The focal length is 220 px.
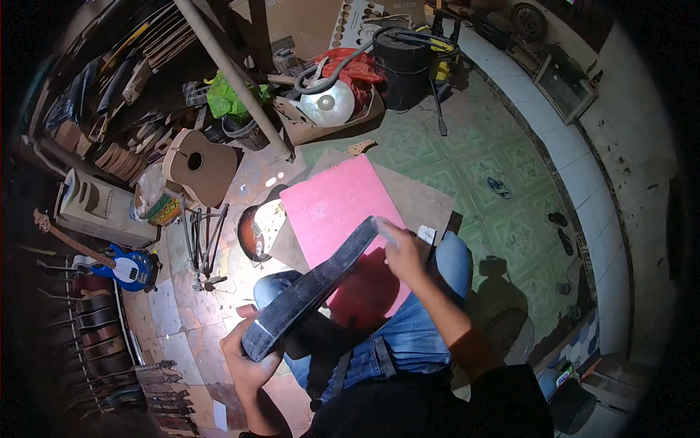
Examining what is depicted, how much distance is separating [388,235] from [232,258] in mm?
1041

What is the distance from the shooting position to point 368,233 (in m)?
0.438

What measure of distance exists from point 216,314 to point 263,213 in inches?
26.65

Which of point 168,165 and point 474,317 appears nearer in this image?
point 168,165

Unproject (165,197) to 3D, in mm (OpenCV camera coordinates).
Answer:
(-1089, -192, 1055)

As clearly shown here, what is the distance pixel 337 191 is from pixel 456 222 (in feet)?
2.262

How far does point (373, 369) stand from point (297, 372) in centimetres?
21.1

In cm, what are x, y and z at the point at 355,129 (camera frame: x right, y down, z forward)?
(8.0, -58.0, 121.3)

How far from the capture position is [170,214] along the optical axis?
1203 mm

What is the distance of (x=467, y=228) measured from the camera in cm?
105.3

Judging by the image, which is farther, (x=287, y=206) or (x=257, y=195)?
(x=257, y=195)

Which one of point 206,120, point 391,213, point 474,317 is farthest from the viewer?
point 206,120

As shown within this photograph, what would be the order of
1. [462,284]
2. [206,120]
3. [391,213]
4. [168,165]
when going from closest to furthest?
[462,284]
[391,213]
[168,165]
[206,120]

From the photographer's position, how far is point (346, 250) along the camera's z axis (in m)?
0.423

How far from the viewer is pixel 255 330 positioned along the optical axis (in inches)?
9.84

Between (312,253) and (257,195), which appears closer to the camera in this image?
(312,253)

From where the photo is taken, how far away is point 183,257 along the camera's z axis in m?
1.237

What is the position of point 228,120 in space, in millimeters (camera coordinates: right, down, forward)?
(-697, -664, 1136)

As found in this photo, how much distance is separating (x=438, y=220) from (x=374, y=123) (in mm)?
818

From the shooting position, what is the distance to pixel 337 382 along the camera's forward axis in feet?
1.401

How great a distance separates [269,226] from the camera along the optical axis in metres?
1.132

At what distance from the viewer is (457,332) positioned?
34.5cm

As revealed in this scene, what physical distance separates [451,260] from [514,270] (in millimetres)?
815
